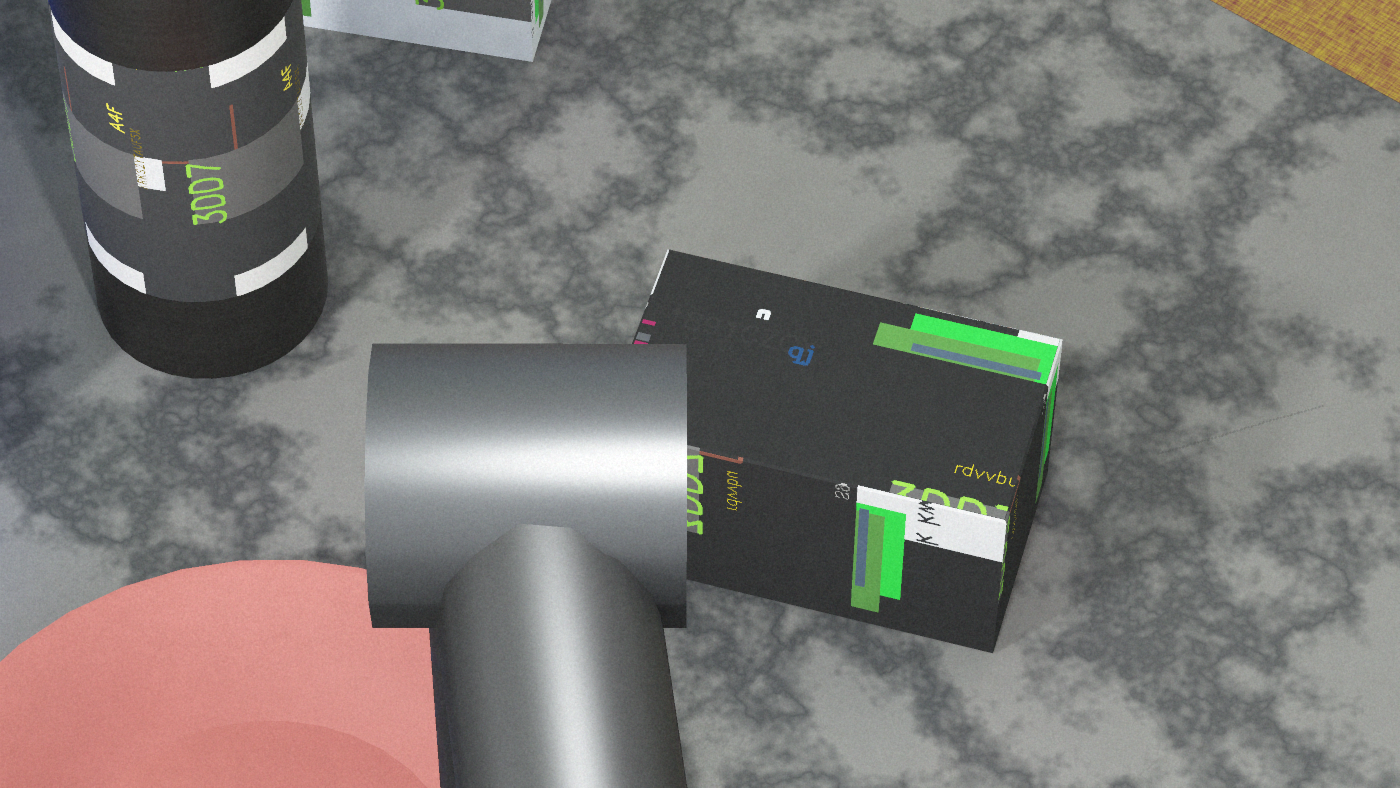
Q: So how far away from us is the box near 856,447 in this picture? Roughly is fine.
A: 1.3 m
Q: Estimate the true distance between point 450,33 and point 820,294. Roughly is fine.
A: 0.2 m
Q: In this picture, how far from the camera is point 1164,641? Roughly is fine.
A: 1.4 m
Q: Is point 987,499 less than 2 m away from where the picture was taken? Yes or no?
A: yes
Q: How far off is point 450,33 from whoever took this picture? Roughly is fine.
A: 1.5 m
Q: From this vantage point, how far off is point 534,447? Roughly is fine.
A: 0.9 m
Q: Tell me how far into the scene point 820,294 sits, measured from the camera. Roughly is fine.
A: 1.4 m
